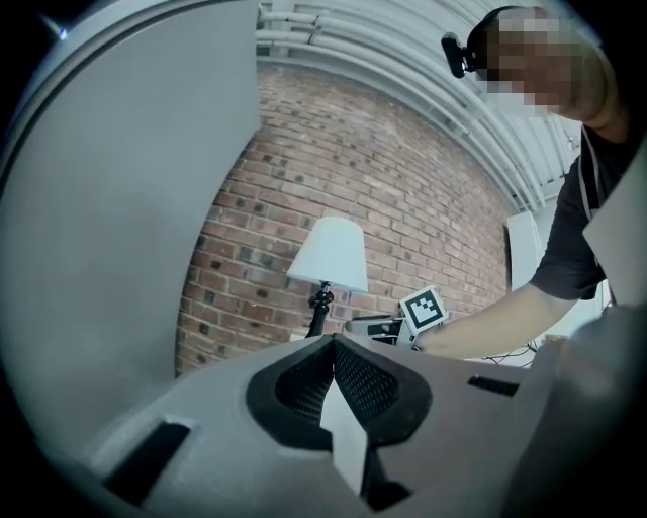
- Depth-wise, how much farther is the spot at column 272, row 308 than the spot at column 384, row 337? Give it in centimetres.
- 20.6 centimeters
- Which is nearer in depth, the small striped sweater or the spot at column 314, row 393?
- I can't see the small striped sweater here.
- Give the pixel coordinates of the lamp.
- column 330, row 257
